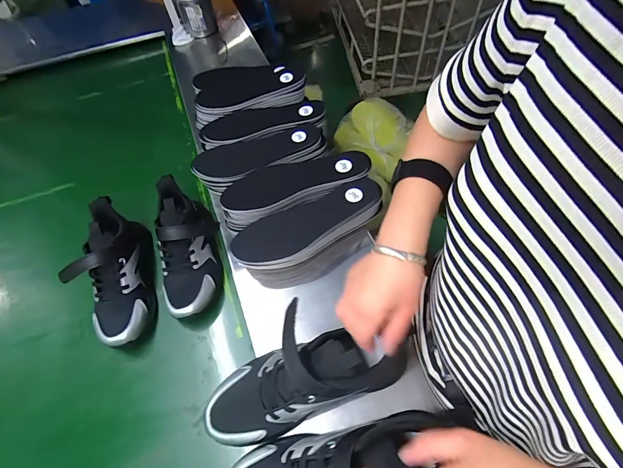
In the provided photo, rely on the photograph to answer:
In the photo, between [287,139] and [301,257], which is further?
[287,139]

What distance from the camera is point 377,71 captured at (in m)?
1.503

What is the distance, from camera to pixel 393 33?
137.0 centimetres

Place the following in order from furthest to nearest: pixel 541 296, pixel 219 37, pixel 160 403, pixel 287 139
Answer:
pixel 219 37, pixel 287 139, pixel 160 403, pixel 541 296

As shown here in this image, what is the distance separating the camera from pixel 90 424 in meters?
0.434

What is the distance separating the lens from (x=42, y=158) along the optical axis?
70.8cm

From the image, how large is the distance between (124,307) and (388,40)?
1441mm

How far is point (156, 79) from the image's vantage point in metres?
0.855

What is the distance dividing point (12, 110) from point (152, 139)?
470mm

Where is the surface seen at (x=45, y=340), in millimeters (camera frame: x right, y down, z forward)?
(-414, 166, 506)

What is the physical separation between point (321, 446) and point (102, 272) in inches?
15.50

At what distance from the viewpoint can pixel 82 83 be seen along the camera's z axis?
0.865m

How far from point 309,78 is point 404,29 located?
0.821 metres

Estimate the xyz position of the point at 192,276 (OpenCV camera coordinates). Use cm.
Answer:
(-18.3, 6.5, 50.0)

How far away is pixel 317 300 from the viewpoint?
1.613 feet

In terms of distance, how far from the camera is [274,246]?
47.8 centimetres

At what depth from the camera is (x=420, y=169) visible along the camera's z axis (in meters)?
0.329

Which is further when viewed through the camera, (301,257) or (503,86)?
(301,257)

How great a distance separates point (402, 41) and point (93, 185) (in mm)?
1334

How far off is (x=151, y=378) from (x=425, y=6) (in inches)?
60.88

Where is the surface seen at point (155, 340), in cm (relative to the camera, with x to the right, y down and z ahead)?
(-24.3, 16.6, 50.6)

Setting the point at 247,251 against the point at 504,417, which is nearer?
the point at 504,417

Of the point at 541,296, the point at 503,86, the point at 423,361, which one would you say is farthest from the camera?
the point at 423,361
